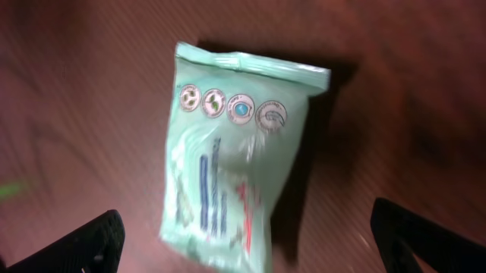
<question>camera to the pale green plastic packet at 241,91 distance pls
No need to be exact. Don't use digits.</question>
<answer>One hundred thirteen millimetres.</answer>
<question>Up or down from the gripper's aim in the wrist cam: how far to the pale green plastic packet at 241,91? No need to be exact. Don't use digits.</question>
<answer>Up forty-three millimetres.</answer>
